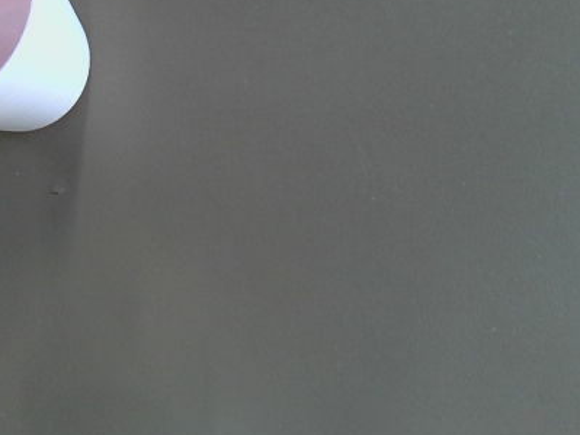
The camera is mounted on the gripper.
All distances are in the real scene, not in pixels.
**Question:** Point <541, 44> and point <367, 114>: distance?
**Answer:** 70 millimetres

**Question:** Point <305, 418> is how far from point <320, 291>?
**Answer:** 50 millimetres

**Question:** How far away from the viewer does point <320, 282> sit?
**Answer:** 265 millimetres

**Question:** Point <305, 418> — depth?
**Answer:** 263 millimetres

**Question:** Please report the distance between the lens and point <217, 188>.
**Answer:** 268 millimetres

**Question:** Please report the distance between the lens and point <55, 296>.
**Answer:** 266 millimetres

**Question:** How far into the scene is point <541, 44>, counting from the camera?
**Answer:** 269 millimetres

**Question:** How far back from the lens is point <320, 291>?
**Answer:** 265 millimetres

